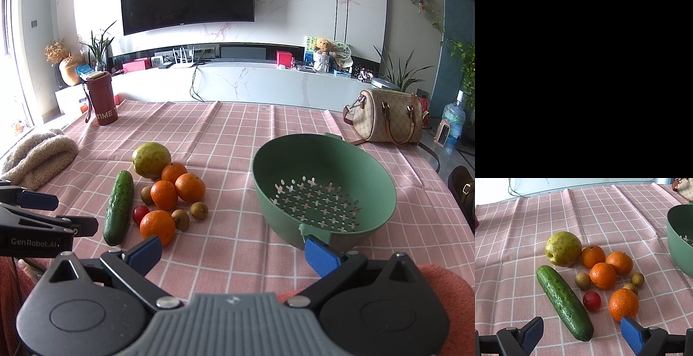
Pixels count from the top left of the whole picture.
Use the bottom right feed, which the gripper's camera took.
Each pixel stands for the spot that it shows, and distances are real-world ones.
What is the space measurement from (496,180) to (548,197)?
127.9 cm

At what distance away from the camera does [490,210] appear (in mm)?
563

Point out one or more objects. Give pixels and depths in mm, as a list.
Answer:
- cucumber (564, 302): 246 mm

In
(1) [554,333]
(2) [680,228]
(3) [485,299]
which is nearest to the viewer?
(1) [554,333]

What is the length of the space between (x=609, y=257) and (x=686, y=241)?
0.22 metres

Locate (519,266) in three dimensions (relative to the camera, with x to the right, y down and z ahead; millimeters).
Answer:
(-128, -2, 350)

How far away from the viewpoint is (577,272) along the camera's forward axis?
332mm

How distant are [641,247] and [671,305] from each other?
14.5cm

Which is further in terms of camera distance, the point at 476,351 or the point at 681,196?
the point at 681,196

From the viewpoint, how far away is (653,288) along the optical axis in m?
0.29

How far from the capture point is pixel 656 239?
1.243 feet

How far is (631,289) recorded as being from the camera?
269 millimetres

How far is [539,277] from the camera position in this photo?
0.963 ft

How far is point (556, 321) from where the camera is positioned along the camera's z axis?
0.870 ft

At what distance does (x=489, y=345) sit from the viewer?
80 mm

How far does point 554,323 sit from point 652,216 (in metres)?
0.38

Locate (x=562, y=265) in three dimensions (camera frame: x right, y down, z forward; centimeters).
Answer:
(-3.9, -0.3, 32.1)

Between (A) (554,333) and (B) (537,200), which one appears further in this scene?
(B) (537,200)
